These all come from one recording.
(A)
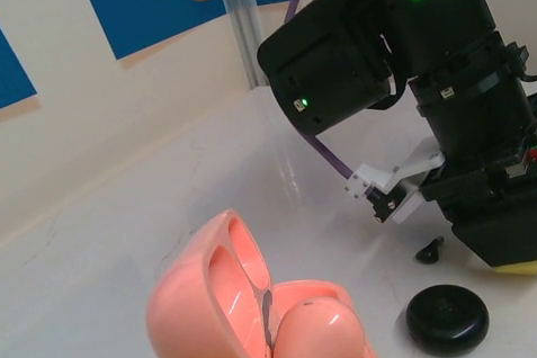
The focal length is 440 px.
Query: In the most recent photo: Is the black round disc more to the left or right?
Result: right
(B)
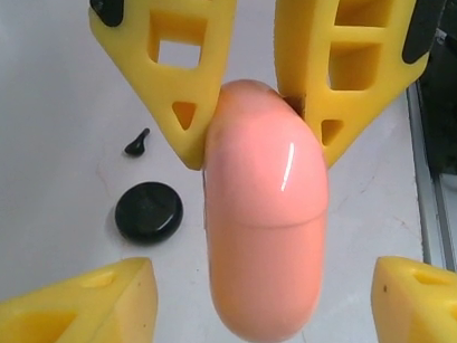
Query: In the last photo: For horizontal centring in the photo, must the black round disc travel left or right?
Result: right
